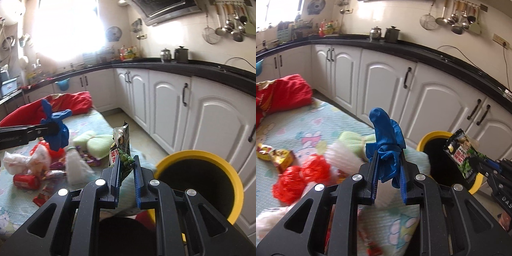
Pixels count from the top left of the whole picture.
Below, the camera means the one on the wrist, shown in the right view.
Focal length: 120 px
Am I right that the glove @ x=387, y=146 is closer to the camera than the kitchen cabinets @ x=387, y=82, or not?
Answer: Yes.
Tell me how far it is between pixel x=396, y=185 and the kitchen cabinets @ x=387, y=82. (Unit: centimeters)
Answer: 68.8 cm.
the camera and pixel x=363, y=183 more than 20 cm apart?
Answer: No.
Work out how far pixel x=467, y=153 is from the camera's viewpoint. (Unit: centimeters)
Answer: 15.3 cm.
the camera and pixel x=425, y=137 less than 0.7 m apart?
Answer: Yes.
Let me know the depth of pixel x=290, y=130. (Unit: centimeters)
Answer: 26.4 cm.
